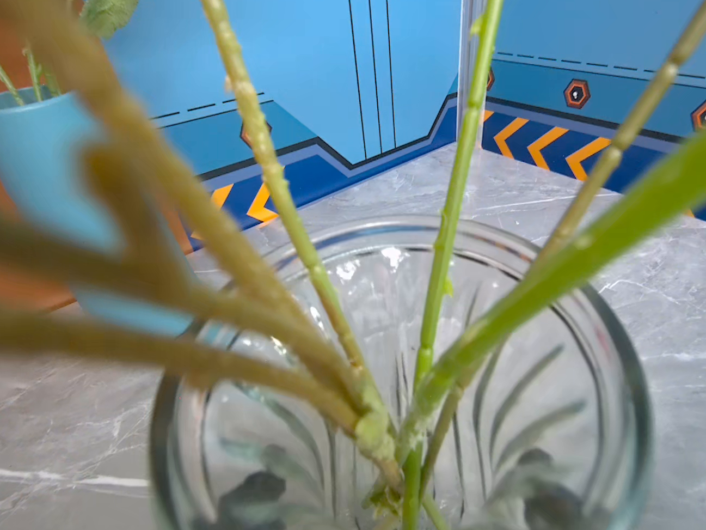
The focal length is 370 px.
On the horizontal axis of the image, the gripper is positioned relative to the blue vase at pixel (31, 138) on the right.
The vertical direction in the image that takes the gripper toward the blue vase at pixel (31, 138) is up.
